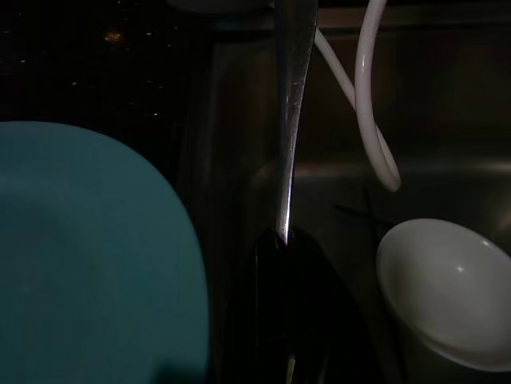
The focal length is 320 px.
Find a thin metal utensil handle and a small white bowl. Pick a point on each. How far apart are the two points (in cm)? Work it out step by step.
Thin metal utensil handle: at (297, 15), depth ≈ 10.7 cm
Small white bowl: at (444, 278), depth ≈ 34.1 cm
Offset across the image ≈ 24.4 cm
Depth offset = 34.1 - 10.7 = 23.4 cm
Total distance = √(offset across the image² + depth offset²) = √(24.4² + 23.4²) = 33.8 cm
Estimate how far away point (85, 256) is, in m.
0.13
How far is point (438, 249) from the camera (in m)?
0.35
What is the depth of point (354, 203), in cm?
40.4
